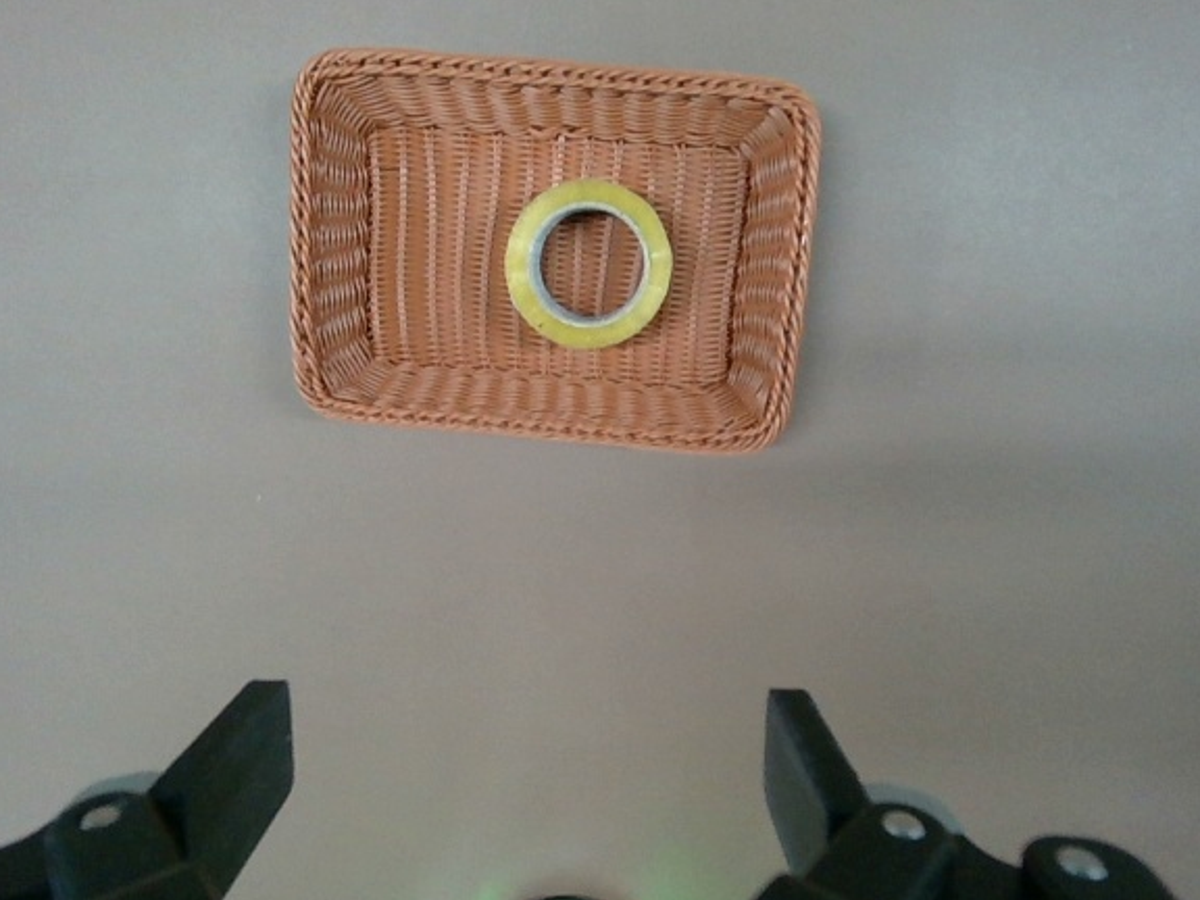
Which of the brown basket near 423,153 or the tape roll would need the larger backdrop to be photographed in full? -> the brown basket
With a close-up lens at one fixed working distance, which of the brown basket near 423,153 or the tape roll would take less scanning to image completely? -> the tape roll
